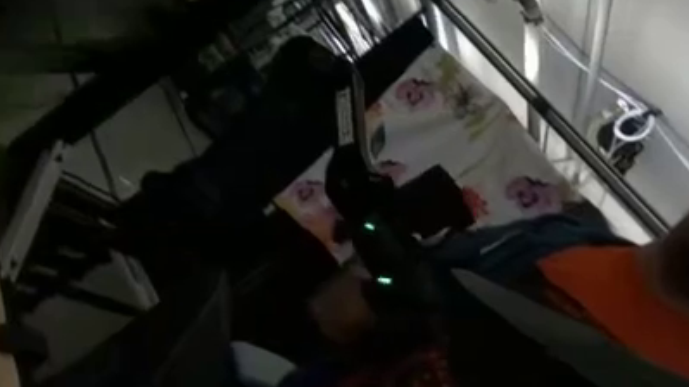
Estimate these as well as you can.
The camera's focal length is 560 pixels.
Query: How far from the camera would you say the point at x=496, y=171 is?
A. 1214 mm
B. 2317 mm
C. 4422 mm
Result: B. 2317 mm
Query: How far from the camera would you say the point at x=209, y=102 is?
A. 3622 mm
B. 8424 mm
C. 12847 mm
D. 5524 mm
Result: D. 5524 mm
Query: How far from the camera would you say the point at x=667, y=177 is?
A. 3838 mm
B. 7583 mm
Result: A. 3838 mm
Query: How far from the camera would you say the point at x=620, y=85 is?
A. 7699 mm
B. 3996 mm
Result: B. 3996 mm
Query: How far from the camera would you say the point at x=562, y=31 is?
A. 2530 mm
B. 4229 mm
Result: B. 4229 mm
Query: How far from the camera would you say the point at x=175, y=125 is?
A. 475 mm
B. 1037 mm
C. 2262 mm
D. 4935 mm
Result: D. 4935 mm
